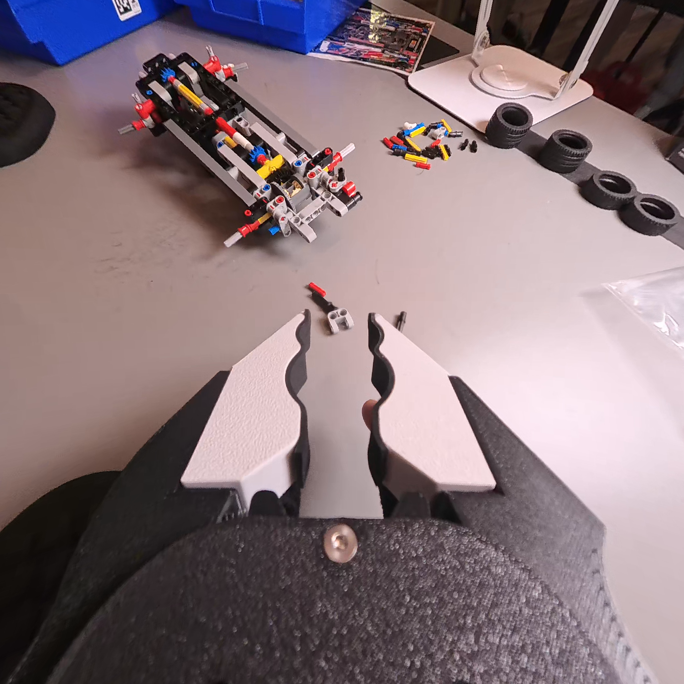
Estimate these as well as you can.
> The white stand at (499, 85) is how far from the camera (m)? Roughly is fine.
0.37 m
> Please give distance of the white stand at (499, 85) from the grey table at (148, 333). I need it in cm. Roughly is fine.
50 cm
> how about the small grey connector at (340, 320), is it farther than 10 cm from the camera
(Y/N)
Y
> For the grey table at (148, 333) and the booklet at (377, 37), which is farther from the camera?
the booklet
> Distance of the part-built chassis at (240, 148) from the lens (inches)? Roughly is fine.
9 in
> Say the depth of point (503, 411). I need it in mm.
191 mm
